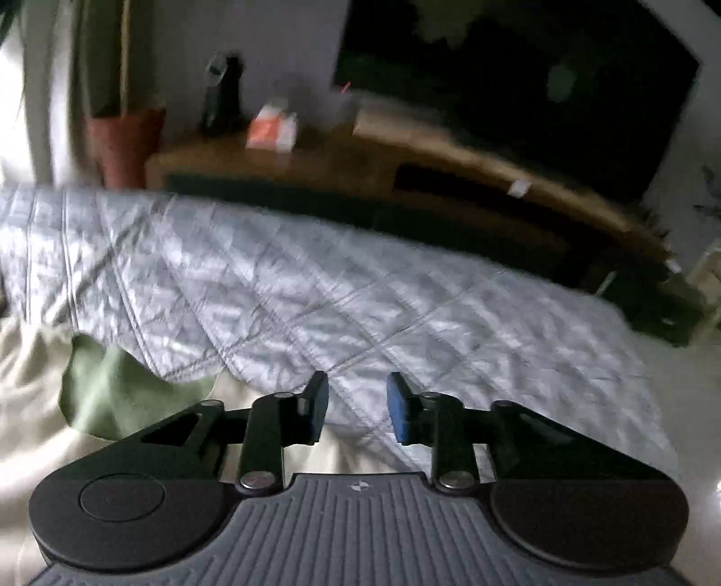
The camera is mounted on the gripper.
Q: Looking at this photo, would you say point (263, 190) is nearer to the camera than point (425, 412)? (Y/N)
A: N
Q: Give me the depth of point (296, 299).
A: ~26.0 centimeters
Q: Depth order question: does point (126, 158) come after point (536, 405) going away from the camera? (Y/N)
A: Y
